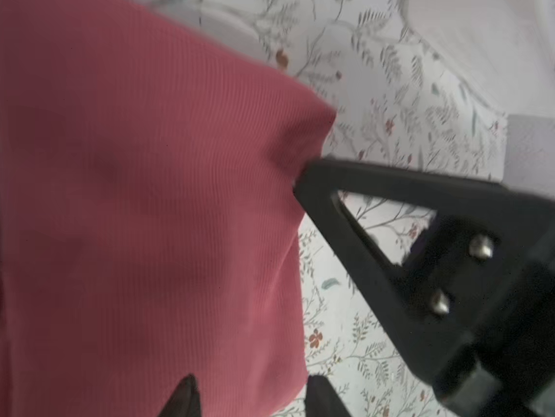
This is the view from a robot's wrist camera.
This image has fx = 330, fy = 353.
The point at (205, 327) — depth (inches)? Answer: about 5.0 in
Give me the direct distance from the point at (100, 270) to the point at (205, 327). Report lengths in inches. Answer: about 1.7 in
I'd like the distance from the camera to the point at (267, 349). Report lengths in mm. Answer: about 160 mm
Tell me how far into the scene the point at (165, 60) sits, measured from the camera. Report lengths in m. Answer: about 0.114 m
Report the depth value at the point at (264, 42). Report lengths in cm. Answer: about 19.6 cm
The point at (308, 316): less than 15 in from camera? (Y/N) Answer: Y
